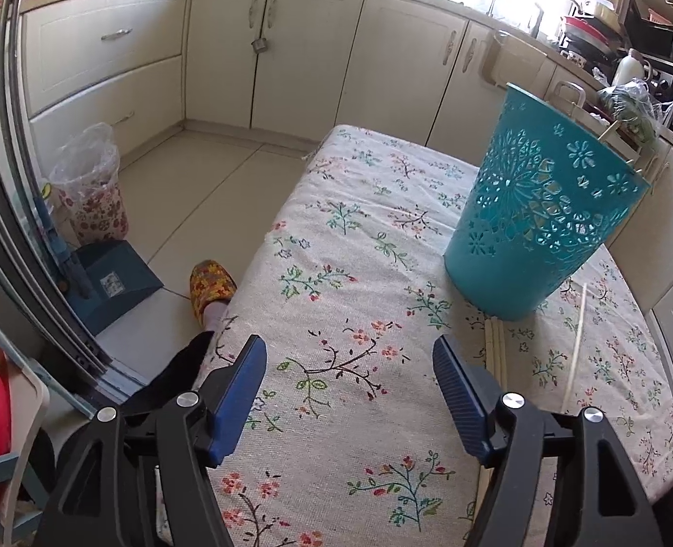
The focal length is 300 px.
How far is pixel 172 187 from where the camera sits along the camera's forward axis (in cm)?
93.4

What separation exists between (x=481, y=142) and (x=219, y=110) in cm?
112.6

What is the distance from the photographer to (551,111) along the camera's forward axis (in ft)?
0.38

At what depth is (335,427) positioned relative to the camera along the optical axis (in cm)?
14.1

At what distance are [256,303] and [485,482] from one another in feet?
0.58

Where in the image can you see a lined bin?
(92, 185)

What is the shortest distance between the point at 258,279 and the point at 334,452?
0.387ft

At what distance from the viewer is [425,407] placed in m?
0.16

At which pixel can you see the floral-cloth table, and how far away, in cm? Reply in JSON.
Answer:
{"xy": [350, 297], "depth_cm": 20.3}

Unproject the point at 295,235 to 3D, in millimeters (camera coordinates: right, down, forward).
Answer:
(-32, -29, 232)

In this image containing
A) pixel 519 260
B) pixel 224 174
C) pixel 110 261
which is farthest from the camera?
pixel 224 174

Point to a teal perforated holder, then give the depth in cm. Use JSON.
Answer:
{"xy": [540, 219], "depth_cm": 15.1}

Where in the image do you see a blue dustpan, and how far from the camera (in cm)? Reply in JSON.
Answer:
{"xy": [116, 283], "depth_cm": 62.0}

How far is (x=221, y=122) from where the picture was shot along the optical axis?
116.7 centimetres

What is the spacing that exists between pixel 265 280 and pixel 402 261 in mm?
112

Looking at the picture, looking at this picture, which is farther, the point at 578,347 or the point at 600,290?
the point at 600,290

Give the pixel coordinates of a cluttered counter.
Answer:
(643, 58)

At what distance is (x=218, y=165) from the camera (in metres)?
1.07

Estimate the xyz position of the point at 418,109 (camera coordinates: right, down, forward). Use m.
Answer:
(0.304, -0.612, 0.975)

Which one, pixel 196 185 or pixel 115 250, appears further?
pixel 196 185

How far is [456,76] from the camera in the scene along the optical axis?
2.755ft

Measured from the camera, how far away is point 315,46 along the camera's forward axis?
0.87m
